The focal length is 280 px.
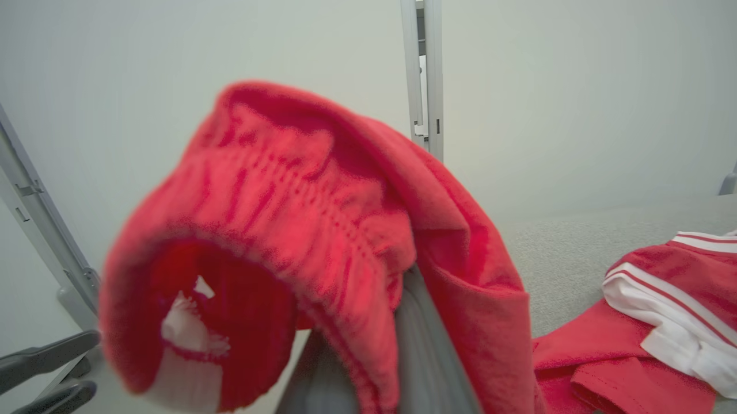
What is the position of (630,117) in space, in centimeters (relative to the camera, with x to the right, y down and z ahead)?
(68.5, -23.2, 70.9)

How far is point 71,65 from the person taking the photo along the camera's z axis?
0.592m

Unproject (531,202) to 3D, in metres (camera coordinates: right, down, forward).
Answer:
(0.462, -0.010, 0.788)

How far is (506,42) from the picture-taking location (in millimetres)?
633

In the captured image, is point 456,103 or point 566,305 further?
point 456,103

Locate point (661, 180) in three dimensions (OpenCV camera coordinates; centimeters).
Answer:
(85.3, -7.6, 78.3)

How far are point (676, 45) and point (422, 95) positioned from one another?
0.643 m

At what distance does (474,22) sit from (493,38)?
56 mm

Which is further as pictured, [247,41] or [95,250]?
[95,250]

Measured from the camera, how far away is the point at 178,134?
0.667m

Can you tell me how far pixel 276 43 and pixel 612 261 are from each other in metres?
0.709

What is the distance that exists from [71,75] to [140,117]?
167mm

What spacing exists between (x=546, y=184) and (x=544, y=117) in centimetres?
18.3

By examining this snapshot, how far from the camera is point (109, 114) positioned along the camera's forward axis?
0.637 metres

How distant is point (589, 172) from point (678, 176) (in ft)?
0.979

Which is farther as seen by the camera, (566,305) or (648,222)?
(648,222)

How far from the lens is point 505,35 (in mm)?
628

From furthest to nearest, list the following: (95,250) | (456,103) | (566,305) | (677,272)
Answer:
1. (95,250)
2. (456,103)
3. (566,305)
4. (677,272)

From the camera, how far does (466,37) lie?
2.055 feet

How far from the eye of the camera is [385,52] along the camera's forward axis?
0.633 meters

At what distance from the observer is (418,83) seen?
66.5cm

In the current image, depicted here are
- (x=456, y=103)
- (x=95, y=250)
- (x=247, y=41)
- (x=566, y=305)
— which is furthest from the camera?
(x=95, y=250)

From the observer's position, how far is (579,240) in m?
0.383
